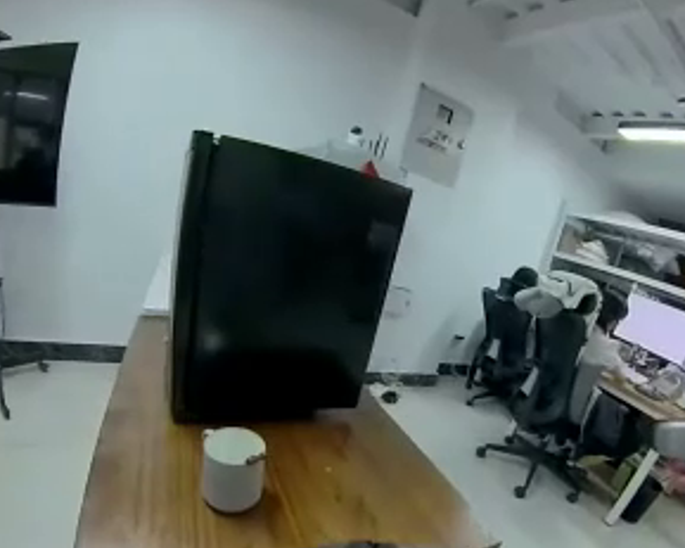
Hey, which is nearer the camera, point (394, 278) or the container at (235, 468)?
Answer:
the container at (235, 468)
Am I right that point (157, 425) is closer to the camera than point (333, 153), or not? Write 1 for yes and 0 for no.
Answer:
1
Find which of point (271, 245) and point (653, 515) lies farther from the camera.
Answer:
point (653, 515)
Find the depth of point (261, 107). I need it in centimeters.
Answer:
209 centimeters
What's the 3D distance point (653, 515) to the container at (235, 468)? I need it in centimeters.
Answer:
269 centimeters
